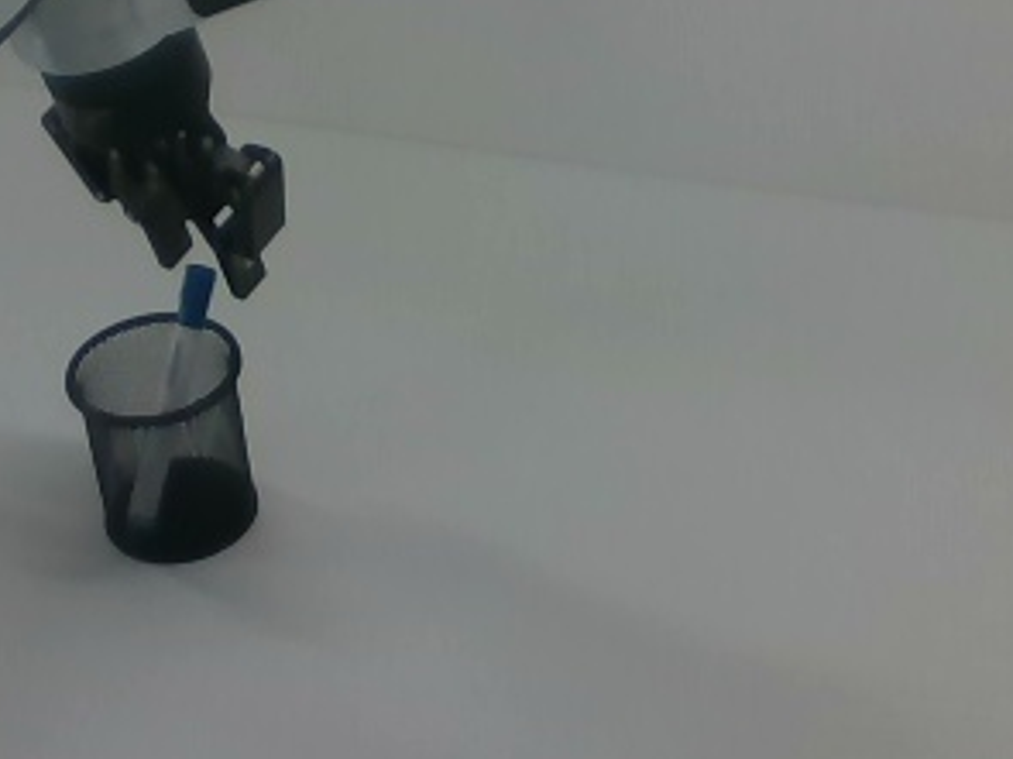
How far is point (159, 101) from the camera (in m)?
0.944
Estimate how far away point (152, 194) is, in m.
1.055
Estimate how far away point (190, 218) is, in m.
1.003
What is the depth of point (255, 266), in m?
1.036
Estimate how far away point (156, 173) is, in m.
0.985
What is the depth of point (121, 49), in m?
0.910
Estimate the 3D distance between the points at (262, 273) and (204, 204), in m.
0.059
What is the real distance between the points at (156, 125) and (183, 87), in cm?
2.1
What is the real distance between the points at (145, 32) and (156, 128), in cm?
5.7
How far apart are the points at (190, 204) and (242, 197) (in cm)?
4.0
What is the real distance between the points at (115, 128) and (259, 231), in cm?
9.8
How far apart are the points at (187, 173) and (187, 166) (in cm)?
0.6
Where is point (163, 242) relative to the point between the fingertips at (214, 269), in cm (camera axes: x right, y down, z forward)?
-2.6, -1.4, -0.2
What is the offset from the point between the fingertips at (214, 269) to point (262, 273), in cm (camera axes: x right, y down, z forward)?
2.4, 0.1, -2.7
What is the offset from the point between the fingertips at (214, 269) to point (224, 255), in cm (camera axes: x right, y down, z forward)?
0.6, -0.8, -4.5
